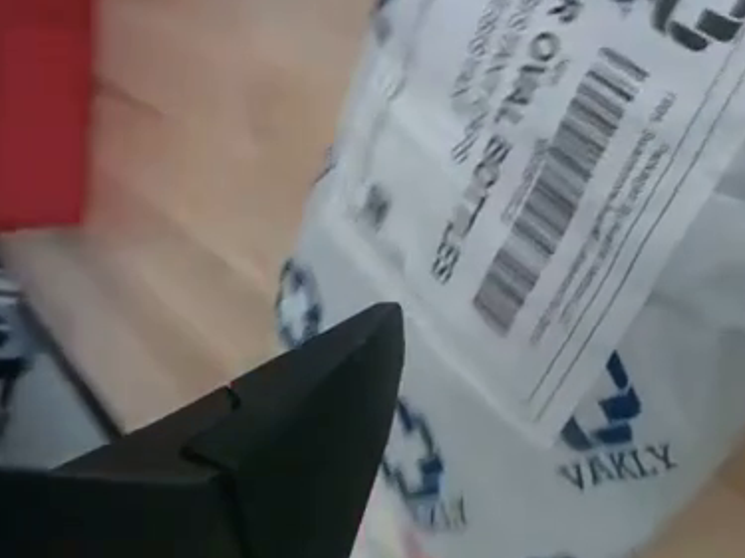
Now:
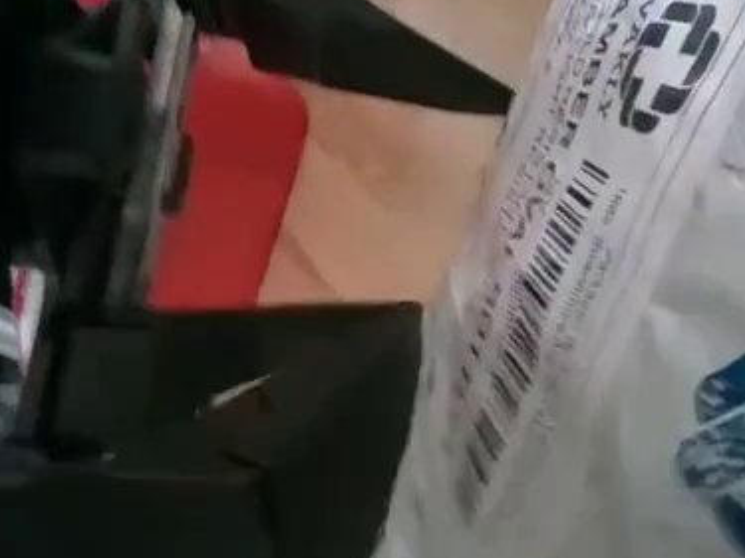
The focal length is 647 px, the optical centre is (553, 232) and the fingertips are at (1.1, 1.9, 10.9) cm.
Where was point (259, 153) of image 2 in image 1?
[48, 9]
